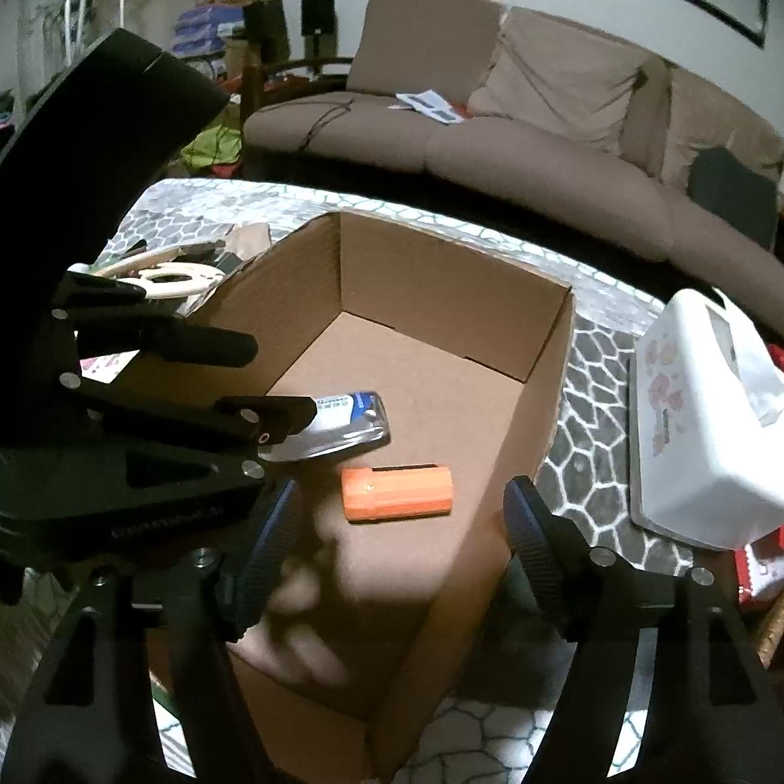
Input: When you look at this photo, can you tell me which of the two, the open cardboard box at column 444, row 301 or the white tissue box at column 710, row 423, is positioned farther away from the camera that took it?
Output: The open cardboard box, it's more distant.
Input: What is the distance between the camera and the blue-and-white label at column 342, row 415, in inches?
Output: The depth is 8.1 in.
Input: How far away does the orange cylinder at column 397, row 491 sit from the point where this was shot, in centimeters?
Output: About 18.0 cm from the camera.
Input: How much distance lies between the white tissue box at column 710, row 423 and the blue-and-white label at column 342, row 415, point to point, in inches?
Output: I'd say 8.1 in.
